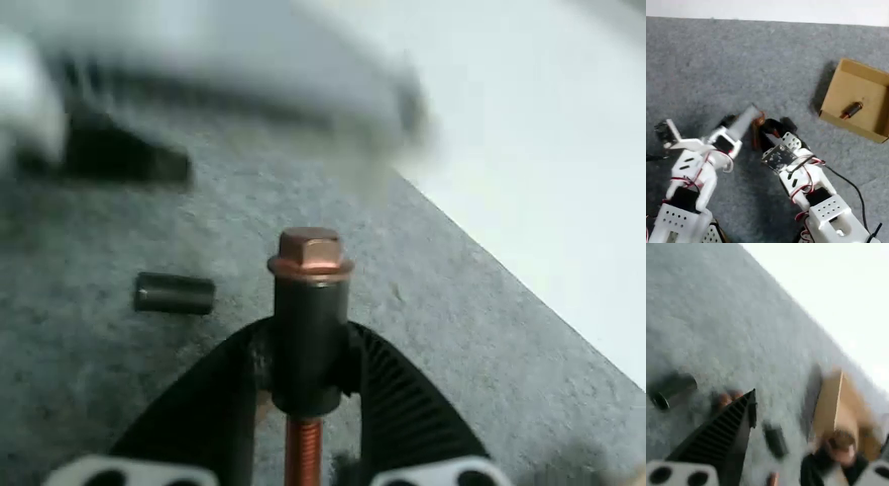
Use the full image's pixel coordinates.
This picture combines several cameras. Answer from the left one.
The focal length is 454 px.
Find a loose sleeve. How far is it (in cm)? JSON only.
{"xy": [174, 294], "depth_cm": 20.4}
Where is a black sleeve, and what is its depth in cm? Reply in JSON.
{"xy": [308, 319], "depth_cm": 10.9}
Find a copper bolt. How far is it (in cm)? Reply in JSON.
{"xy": [310, 254], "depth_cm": 11.0}
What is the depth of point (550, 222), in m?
0.398
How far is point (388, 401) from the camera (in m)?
0.094
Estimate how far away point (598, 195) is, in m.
0.374
